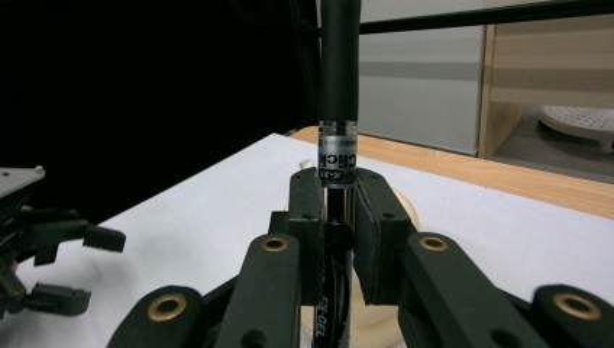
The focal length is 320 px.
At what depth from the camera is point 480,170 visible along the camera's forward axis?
0.434 meters

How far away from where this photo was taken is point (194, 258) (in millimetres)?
358

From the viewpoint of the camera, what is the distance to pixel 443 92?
1429mm

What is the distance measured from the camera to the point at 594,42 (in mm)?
1045

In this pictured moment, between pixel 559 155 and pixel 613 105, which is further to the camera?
pixel 559 155

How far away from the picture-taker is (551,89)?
118.3 centimetres

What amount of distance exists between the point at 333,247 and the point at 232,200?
0.383 meters

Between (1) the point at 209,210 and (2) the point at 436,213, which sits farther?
(1) the point at 209,210

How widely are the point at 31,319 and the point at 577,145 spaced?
6.684ft

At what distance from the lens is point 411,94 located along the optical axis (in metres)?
1.539

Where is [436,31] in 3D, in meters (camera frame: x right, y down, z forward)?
(0.552, -0.604, 1.328)

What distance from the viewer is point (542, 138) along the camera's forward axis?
1652 millimetres

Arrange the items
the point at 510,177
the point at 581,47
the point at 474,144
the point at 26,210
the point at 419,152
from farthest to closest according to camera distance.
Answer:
the point at 474,144 → the point at 581,47 → the point at 419,152 → the point at 510,177 → the point at 26,210

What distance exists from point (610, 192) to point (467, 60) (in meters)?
1.125

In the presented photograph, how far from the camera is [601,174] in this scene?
1328 mm

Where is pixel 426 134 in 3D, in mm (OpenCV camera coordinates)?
(605, -200, 1586)

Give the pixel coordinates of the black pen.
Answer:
[341,87]

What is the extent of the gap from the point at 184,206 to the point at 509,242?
0.408m
